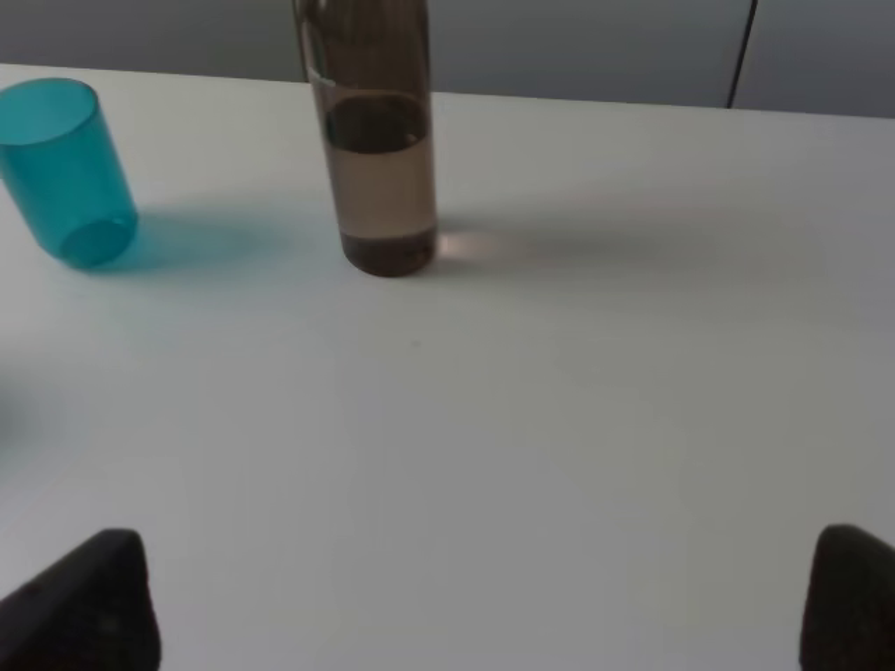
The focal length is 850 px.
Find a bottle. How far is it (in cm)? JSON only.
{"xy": [365, 48], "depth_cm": 41.4}
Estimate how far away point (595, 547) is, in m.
0.400
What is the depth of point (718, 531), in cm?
40.7
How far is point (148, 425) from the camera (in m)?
0.446
